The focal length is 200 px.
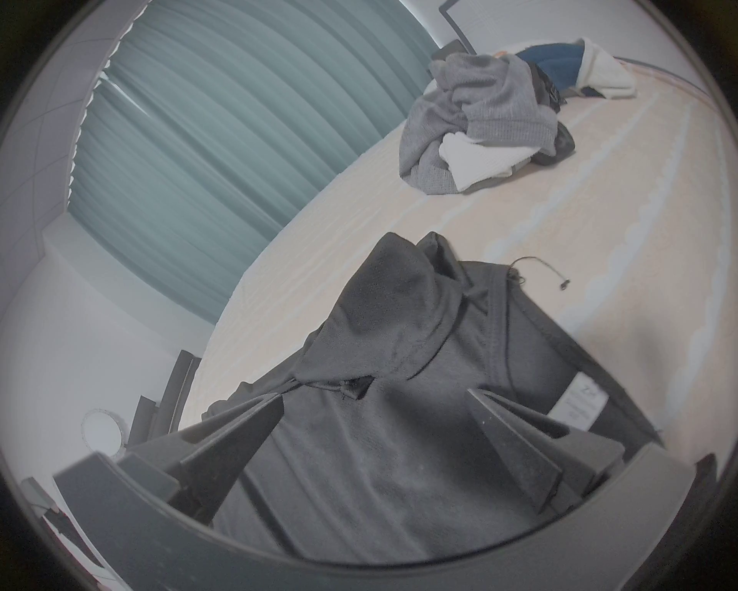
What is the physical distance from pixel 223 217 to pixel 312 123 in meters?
0.97

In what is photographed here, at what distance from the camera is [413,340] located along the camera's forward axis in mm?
138

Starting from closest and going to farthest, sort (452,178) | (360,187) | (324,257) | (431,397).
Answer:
(431,397) < (452,178) < (324,257) < (360,187)

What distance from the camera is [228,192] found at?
1175 mm

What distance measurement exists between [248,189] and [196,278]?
1129 millimetres

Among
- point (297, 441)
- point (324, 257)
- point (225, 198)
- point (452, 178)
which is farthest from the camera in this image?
point (225, 198)

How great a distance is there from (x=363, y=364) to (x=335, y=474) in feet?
0.29

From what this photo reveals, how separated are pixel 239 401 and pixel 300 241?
0.45m

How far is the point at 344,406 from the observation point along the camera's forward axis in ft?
0.48

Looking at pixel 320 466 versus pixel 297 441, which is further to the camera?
pixel 297 441

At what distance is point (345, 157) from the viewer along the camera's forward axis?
3.817 ft

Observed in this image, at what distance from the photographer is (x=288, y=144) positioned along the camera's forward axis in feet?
3.45

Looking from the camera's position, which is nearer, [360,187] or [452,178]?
[452,178]

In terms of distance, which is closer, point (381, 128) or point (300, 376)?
point (300, 376)

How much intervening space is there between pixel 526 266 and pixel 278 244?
98.5 centimetres

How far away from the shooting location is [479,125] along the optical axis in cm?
13.9

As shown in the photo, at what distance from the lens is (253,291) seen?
66.7 cm

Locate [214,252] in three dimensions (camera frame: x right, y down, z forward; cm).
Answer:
(-136.9, -38.7, 147.7)

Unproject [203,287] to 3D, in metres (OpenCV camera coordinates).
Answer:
(-1.711, -0.085, 1.708)

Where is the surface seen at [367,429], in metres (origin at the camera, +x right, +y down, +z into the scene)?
(-0.001, 0.093, 0.123)

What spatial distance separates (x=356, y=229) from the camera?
0.33 meters

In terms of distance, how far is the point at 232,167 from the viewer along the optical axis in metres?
1.07

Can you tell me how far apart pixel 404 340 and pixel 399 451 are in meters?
0.07
